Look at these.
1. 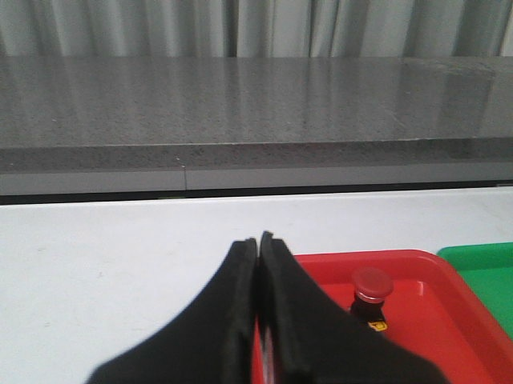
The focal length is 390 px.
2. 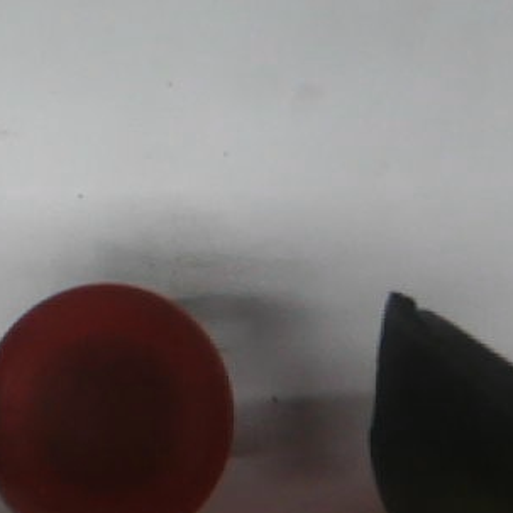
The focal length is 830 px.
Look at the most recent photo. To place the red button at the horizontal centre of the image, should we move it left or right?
Right
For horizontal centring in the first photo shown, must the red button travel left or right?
Left
